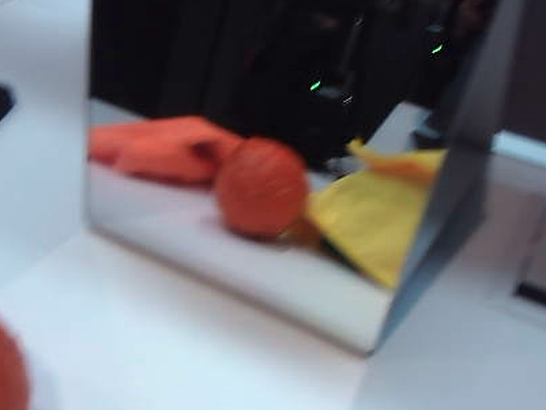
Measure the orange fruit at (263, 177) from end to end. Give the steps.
Real size ≈ 5.3 cm
Endpoints: (251, 236), (271, 140)
Size in the image = √((271 - 251)² + (236 - 140)²) = 98 px
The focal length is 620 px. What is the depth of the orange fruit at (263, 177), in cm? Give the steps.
Depth = focal length × real size / size in the image = 620 × 5.3 / 98 = 33.5 cm
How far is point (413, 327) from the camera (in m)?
0.343
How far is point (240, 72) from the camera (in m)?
0.296
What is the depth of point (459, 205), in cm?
41.5
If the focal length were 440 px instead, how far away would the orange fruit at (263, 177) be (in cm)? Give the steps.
Depth = focal length × real size / size in the image = 440 × 5.3 / 98 = 23.8 cm
